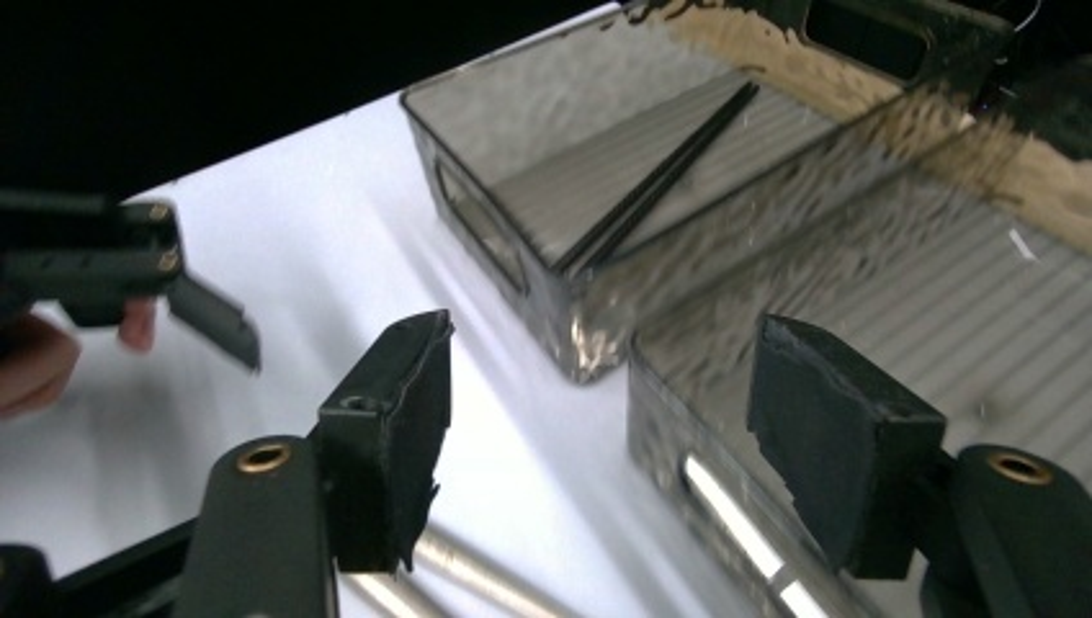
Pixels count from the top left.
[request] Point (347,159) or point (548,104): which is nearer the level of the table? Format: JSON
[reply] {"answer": "point (347,159)"}
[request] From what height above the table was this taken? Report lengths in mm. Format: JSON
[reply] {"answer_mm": 222}
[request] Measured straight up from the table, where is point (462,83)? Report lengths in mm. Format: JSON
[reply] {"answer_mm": 69}
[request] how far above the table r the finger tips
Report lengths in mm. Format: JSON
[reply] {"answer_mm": 128}
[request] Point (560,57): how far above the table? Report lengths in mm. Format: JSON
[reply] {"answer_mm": 59}
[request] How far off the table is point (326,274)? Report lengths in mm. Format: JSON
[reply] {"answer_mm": 0}
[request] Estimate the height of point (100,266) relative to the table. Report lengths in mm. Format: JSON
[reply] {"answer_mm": 99}
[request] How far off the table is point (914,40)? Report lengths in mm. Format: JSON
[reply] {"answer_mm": 53}
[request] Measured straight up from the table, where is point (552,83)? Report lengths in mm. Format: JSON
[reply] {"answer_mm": 46}
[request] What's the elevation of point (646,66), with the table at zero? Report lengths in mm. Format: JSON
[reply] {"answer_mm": 31}
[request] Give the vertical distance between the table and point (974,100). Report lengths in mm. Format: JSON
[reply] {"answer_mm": 40}
